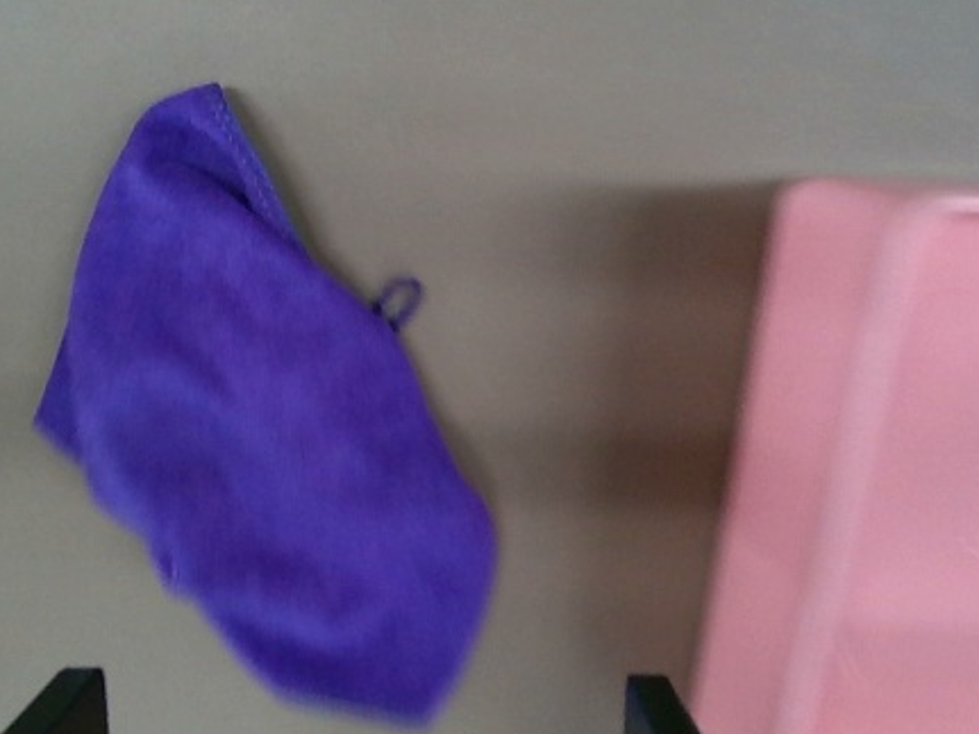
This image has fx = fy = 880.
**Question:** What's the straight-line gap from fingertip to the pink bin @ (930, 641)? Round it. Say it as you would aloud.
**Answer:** Thirteen inches

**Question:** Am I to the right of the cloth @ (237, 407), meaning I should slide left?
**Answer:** Yes

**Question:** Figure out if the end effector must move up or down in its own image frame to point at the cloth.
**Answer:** Up

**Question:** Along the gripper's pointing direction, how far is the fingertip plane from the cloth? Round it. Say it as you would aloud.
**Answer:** Seven inches

